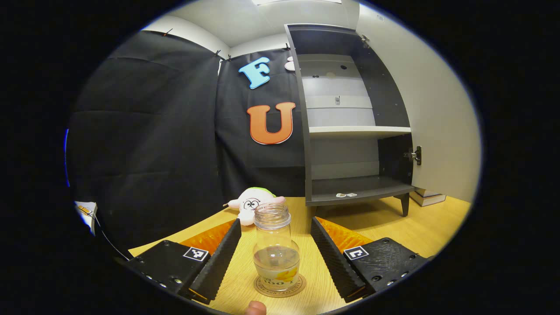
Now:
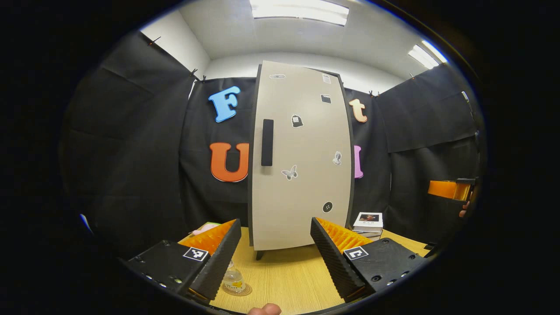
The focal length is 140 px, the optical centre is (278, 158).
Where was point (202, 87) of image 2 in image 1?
[229, 64]
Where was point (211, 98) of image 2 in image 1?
[241, 70]
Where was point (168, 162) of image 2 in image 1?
[203, 132]
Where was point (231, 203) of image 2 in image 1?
[277, 168]
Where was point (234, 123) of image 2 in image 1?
[269, 87]
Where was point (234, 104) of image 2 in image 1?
[266, 71]
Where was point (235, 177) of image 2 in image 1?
[278, 138]
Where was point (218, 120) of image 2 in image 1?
[252, 86]
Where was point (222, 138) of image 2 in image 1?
[260, 102]
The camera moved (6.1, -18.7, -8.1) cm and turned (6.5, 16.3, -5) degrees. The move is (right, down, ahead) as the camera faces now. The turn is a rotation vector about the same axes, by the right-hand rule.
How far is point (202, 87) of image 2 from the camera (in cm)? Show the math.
Same point in image 1: (229, 64)
Lens distortion: too large to triangulate
Estimated depth ~ 93.5 cm
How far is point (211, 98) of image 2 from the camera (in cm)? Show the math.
Same point in image 1: (241, 70)
Lens distortion: too large to triangulate
Estimated depth ~ 93.4 cm
